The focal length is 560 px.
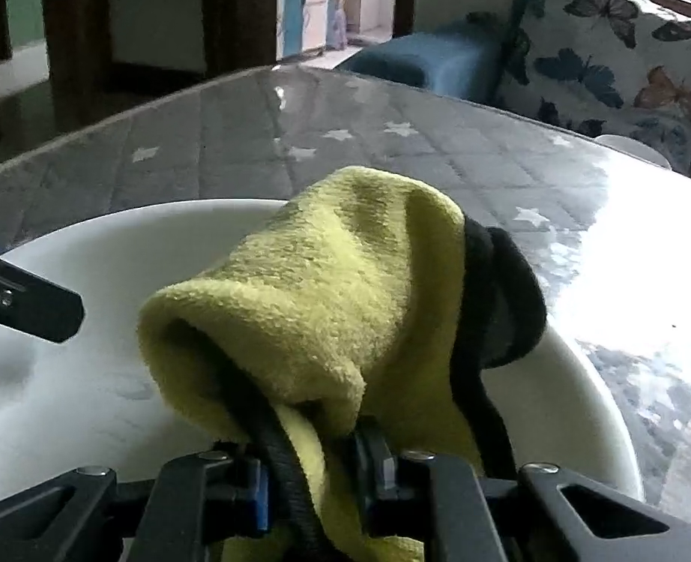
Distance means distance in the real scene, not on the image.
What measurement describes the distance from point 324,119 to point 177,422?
1.009ft

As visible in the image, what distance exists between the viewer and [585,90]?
1.355m

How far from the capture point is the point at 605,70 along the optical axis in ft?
4.317

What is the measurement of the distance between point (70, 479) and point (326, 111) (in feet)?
1.326

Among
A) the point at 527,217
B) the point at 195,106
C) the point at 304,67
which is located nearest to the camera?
the point at 527,217

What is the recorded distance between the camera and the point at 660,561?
57mm

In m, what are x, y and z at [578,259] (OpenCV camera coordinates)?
(0.125, -0.012, 0.284)

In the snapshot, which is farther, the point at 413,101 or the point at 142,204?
the point at 413,101

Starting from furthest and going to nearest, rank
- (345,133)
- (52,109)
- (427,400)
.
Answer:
1. (52,109)
2. (345,133)
3. (427,400)

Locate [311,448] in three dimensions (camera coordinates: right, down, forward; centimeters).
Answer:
(-0.7, 3.4, 11.1)

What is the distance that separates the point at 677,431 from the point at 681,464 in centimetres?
1.7

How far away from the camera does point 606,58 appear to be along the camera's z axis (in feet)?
4.289

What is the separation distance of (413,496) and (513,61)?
5.169ft

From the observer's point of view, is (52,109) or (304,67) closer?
(304,67)

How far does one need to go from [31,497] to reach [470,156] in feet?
1.197

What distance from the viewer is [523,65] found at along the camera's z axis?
1.429 metres

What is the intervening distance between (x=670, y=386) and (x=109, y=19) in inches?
112.34

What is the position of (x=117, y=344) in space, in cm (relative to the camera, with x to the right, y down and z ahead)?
(-8.6, 2.4, 20.0)

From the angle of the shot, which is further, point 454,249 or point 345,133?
point 345,133

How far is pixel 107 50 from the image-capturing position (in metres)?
2.466

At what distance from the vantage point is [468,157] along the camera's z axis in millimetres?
383

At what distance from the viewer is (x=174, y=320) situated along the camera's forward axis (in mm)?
115

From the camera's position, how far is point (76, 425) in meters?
0.169
